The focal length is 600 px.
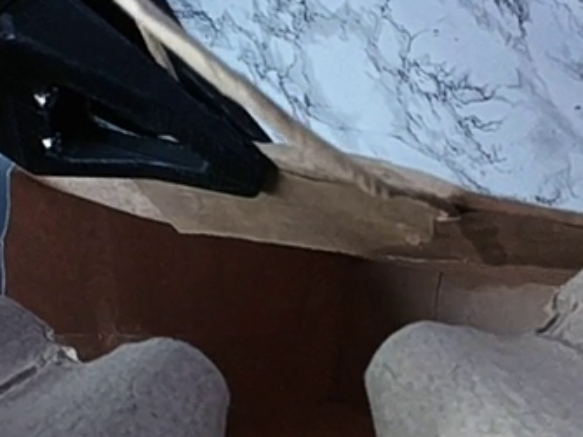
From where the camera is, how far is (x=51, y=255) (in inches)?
8.43

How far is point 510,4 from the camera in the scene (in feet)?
1.55

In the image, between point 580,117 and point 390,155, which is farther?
point 390,155

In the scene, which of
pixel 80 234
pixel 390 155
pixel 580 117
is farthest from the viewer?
pixel 390 155

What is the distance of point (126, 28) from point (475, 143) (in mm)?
368

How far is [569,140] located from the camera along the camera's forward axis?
1.393 ft

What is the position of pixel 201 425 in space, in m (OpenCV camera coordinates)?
(-0.013, 0.030, 0.082)

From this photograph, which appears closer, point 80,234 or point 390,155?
point 80,234

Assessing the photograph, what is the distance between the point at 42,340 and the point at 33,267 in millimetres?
130

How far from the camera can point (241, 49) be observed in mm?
602

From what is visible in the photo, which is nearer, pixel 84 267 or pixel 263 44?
pixel 84 267

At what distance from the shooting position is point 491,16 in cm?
48.0

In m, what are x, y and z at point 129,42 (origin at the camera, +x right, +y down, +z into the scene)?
(-0.041, -0.044, 0.142)

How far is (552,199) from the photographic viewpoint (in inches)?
16.55

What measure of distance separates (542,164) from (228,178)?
0.34 m

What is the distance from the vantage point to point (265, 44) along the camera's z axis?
0.59m

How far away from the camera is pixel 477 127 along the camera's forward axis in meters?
0.46

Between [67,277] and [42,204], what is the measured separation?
0.099ft

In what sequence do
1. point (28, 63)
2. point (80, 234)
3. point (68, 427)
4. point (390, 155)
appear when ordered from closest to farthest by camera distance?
point (68, 427) < point (28, 63) < point (80, 234) < point (390, 155)

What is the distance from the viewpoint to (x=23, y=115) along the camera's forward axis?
0.15 m

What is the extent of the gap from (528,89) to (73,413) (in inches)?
17.84

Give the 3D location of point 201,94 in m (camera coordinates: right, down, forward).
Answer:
(-0.023, -0.032, 0.152)

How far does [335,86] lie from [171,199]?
0.37m
